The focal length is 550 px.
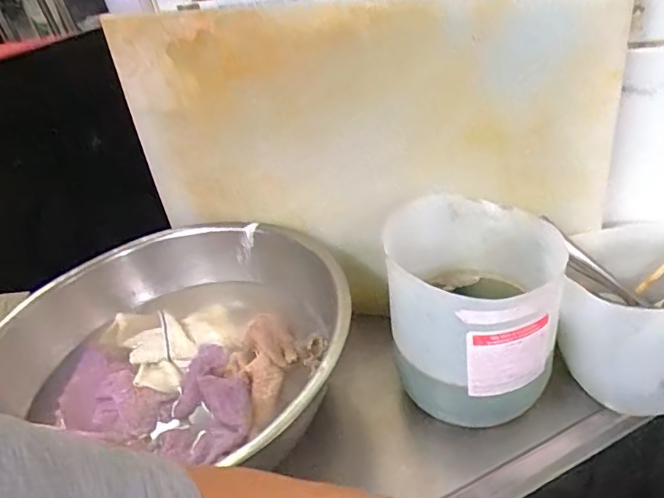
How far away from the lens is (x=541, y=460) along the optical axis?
46.9cm

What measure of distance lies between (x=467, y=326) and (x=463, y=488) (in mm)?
152

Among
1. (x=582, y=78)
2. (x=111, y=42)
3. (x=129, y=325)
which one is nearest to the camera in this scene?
(x=582, y=78)

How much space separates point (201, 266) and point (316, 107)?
0.24 metres

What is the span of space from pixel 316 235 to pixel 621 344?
0.32 metres

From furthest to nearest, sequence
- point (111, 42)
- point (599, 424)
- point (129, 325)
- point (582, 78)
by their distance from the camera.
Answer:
1. point (129, 325)
2. point (111, 42)
3. point (599, 424)
4. point (582, 78)

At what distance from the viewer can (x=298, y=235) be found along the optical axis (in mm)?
612

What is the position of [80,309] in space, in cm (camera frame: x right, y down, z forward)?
(-27.2, 6.6, 61.0)

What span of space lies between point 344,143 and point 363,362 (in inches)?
9.36

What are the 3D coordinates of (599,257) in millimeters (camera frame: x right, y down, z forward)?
(260, 8, 516)

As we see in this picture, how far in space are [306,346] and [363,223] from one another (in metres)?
0.14

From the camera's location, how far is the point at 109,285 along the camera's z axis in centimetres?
59.9

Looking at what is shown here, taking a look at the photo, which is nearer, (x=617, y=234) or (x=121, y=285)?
(x=617, y=234)

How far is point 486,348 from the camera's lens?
1.402 feet

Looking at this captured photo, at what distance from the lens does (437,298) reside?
421 mm

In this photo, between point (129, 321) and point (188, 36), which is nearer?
point (188, 36)

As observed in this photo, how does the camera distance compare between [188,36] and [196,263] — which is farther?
[196,263]

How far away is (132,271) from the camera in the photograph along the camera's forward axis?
1.927ft

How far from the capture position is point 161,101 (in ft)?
2.01

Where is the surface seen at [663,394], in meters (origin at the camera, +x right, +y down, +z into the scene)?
(0.287, 0.126, 0.456)

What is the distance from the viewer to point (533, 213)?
1.653ft

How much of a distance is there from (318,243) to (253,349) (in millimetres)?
138

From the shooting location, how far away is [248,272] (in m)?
0.64
